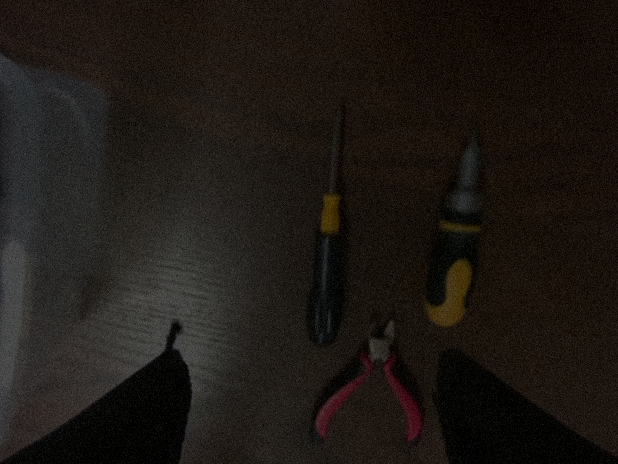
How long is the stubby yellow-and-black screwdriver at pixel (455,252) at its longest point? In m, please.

roughly 0.123 m

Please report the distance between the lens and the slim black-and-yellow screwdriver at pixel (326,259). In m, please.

roughly 0.257 m

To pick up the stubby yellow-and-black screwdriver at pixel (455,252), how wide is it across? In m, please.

roughly 0.024 m

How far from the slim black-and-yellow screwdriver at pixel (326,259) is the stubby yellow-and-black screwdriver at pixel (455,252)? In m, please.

roughly 0.077 m

